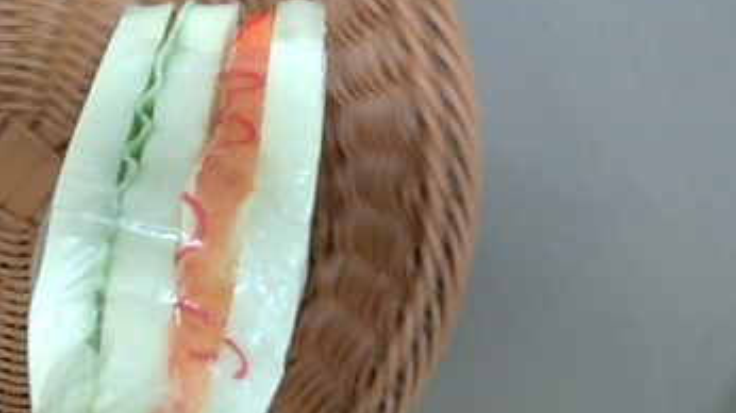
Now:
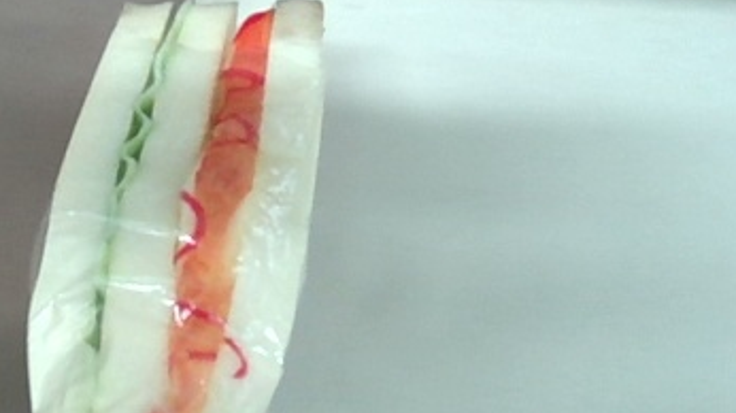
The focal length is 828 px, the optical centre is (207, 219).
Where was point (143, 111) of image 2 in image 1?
moved
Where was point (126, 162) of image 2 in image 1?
moved
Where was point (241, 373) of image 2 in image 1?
moved
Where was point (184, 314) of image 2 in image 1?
moved
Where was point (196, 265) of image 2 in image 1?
moved
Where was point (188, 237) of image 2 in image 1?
moved
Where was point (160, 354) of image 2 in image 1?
moved
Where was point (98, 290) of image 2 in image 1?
moved
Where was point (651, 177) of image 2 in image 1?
out of view
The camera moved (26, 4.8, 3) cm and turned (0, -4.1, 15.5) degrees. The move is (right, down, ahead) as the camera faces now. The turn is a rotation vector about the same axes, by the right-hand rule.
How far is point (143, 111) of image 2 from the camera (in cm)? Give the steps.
Same point in image 1: it moved, so can't triangulate
Depth ≈ 16.1 cm
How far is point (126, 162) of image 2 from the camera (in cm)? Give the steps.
Same point in image 1: it moved, so can't triangulate
Depth ≈ 15.2 cm
